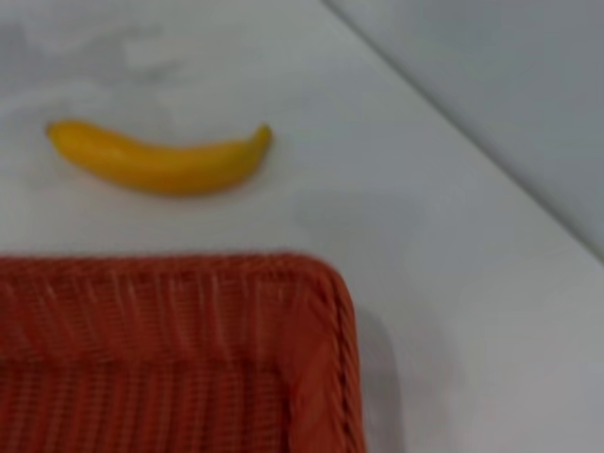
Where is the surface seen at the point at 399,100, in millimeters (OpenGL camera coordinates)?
(83, 116, -522)

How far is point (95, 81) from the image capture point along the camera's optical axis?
516mm

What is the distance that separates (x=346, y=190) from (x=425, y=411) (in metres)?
0.179

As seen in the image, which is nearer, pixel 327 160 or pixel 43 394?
pixel 43 394

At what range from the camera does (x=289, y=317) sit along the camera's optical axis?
0.325m

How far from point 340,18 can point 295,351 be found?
377 millimetres

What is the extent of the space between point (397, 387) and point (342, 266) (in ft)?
0.305

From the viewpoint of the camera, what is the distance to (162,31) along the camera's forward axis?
56.5 cm

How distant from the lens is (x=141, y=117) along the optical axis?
0.491 meters

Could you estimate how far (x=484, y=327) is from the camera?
386 mm

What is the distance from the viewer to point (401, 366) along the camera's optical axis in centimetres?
36.6

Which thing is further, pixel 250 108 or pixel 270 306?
pixel 250 108

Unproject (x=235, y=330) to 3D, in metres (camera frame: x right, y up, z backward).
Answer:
(-0.043, -0.060, -0.334)

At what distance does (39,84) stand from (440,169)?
0.357m

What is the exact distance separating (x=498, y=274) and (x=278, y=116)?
226mm

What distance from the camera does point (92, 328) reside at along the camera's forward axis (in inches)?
12.89

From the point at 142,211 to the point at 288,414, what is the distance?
19.3 cm

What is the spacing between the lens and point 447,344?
0.377 m

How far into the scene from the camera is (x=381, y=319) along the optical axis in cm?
38.5

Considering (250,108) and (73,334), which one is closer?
(73,334)

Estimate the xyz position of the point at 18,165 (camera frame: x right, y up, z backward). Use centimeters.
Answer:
(-22.7, 4.9, -45.3)
